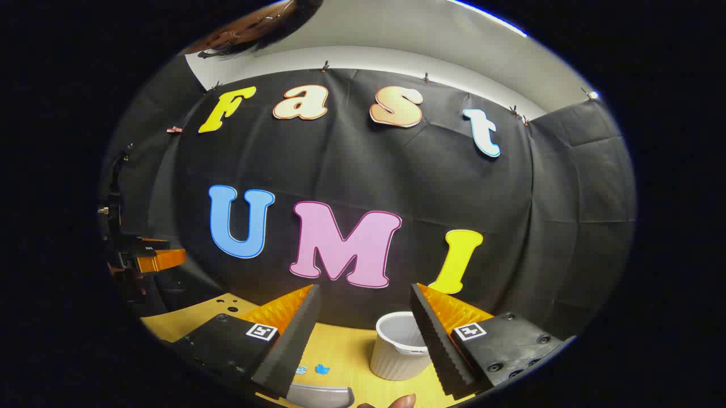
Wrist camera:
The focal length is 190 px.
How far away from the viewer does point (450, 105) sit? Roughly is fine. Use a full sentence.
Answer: Point (450, 105) appears at a camera distance of 25 inches.
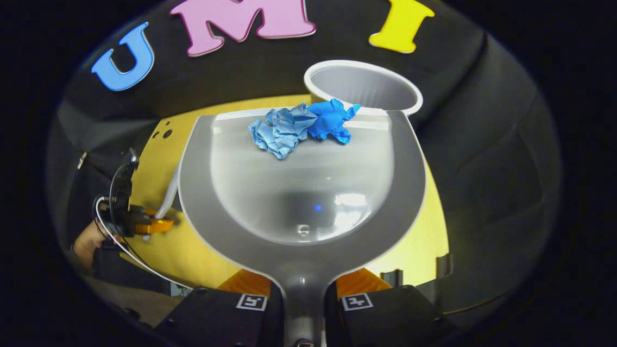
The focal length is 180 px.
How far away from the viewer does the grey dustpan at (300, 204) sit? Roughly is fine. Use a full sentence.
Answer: The grey dustpan at (300, 204) appears at a camera distance of 6 inches.
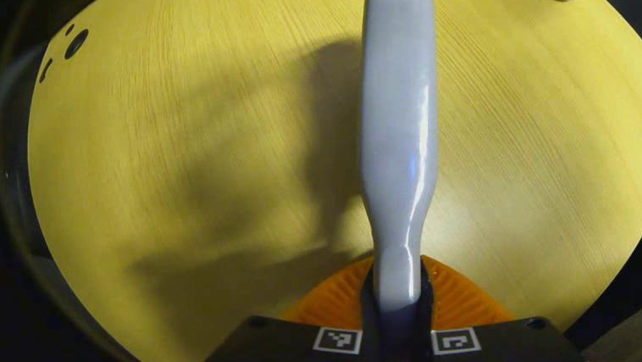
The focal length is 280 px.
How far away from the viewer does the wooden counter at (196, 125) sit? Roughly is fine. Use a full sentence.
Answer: The wooden counter at (196, 125) appears at a camera distance of 7 inches.
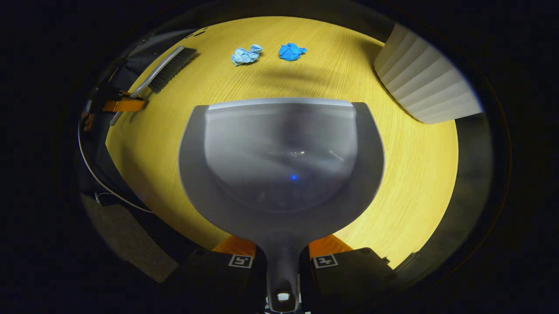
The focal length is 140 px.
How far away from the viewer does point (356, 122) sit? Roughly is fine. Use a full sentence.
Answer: Point (356, 122) appears at a camera distance of 6 inches.
